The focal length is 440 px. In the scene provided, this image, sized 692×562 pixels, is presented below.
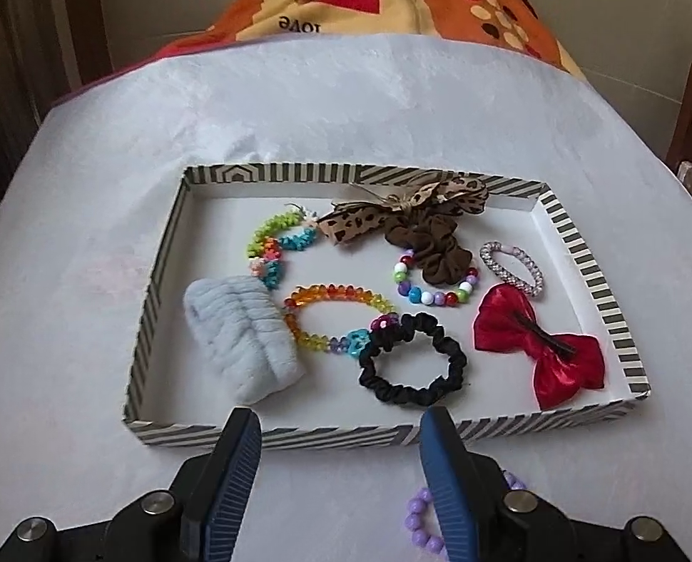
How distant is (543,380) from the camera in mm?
267

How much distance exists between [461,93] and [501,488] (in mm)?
482

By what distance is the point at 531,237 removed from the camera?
1.256 feet

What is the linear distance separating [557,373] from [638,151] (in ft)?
1.46

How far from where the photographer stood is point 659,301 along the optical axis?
1.153 ft

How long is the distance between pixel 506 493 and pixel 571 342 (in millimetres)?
251

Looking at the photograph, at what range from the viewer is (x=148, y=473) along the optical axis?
8.51 inches

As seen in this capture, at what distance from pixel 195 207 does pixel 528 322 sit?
0.28 m

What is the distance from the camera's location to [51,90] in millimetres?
571

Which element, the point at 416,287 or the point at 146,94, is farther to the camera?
the point at 146,94

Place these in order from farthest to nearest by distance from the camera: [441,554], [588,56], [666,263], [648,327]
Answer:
[588,56], [666,263], [648,327], [441,554]

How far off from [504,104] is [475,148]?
0.09 metres

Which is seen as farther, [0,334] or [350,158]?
[350,158]

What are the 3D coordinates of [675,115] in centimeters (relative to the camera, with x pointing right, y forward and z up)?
(88.4, 87.3, 46.0)

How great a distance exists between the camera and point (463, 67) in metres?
0.48

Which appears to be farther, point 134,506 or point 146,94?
point 146,94

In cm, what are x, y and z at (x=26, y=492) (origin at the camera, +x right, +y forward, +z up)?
(-19.7, 19.2, -12.6)

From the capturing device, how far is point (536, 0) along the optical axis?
68.1 centimetres

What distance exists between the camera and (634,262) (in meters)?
0.38

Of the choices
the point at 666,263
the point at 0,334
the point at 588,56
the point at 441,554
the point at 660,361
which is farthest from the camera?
the point at 588,56

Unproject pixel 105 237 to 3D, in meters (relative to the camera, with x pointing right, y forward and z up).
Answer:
(-0.204, 0.331, 0.040)

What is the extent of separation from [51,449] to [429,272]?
0.29 m

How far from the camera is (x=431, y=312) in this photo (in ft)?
1.03
